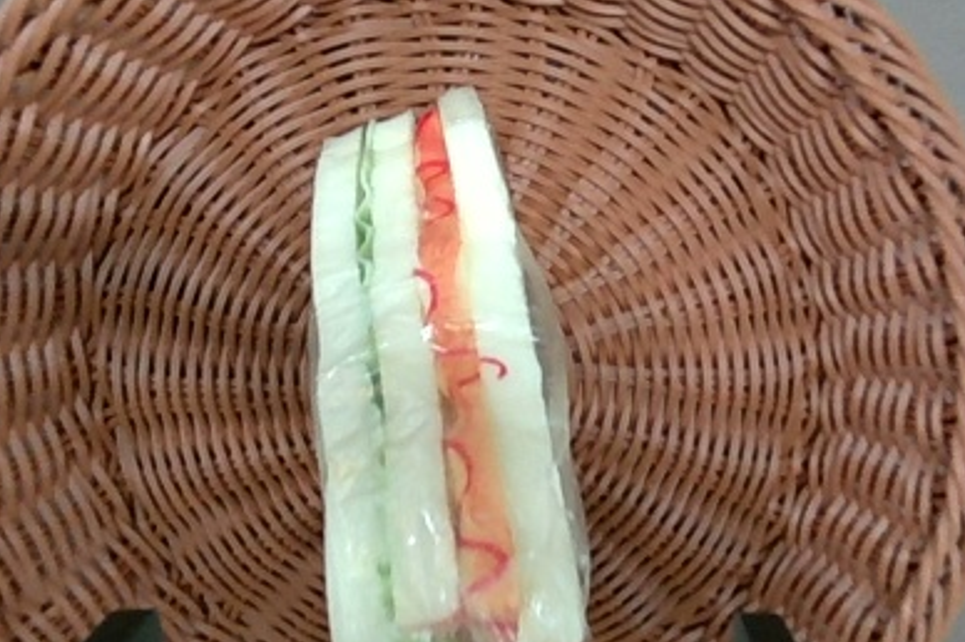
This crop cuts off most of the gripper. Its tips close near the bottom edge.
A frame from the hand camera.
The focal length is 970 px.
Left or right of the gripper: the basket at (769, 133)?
It's right for the basket at (769, 133).
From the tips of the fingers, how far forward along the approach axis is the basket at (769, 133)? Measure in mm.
Estimated 126 millimeters.
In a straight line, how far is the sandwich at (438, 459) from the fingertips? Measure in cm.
I'd put it at 4.0 centimeters.
